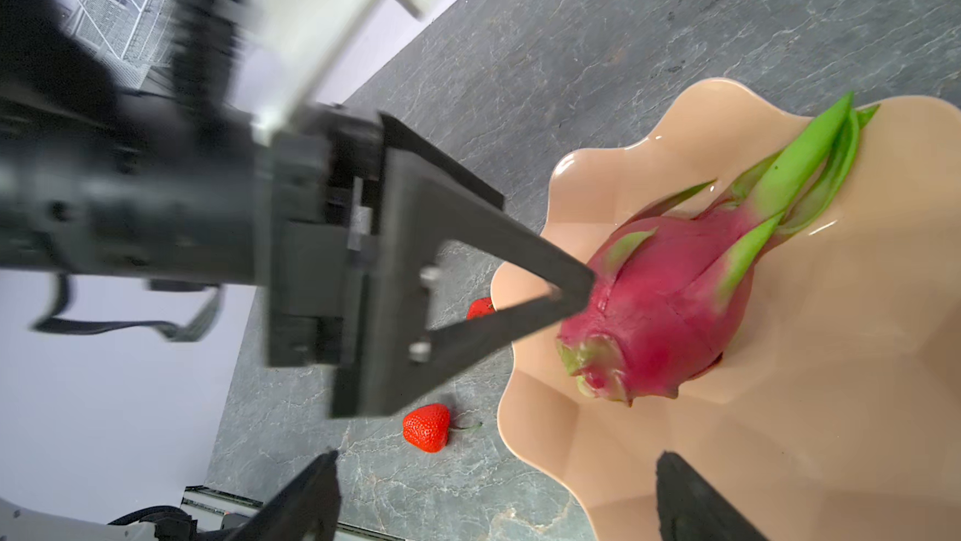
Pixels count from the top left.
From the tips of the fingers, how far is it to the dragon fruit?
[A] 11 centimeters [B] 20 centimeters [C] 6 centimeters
[A]
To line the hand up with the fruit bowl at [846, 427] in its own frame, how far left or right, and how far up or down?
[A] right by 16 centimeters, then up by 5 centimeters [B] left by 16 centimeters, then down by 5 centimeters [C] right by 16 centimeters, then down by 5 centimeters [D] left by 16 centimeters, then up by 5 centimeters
[C]
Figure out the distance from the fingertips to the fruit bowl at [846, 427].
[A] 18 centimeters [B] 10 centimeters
[A]
